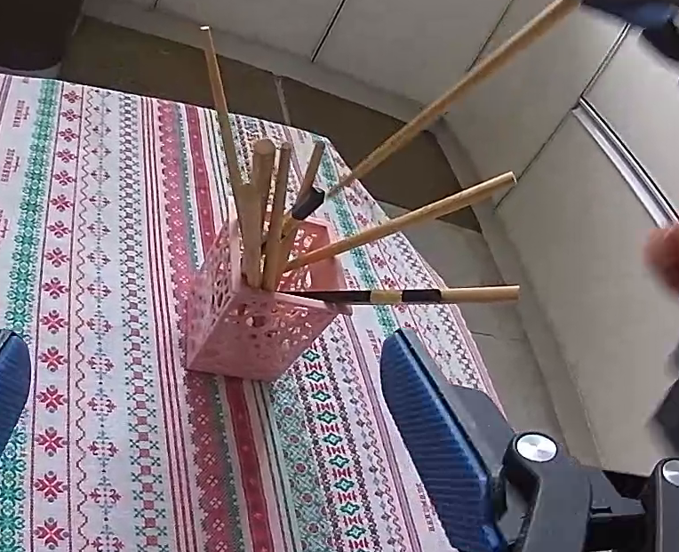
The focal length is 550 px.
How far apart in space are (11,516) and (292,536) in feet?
0.56

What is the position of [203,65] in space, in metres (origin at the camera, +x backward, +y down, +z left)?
(-1.156, -0.480, 0.301)

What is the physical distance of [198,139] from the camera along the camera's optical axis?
514 millimetres

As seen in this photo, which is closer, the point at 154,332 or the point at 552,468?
the point at 552,468

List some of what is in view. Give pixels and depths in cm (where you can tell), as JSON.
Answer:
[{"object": "long wooden utensil", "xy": [459, 88]}, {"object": "pink perforated holder", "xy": [261, 319], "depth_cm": 32.8}, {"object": "patterned tablecloth", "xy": [75, 326], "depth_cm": 33.2}]

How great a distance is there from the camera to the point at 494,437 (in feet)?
0.30

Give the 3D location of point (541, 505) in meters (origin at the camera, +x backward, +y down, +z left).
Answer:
(-0.073, 0.034, -0.031)

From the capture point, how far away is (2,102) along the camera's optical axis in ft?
1.36

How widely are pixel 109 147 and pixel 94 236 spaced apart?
10.7cm

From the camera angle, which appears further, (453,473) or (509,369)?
(509,369)

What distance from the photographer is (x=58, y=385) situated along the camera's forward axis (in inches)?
11.84

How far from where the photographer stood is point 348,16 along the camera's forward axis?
118.6cm

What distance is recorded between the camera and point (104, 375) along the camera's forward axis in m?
0.32

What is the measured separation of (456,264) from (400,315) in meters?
0.67

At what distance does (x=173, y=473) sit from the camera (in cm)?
30.8

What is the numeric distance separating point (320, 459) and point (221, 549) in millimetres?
100

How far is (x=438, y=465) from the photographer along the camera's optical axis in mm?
94

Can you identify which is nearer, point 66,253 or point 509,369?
point 66,253
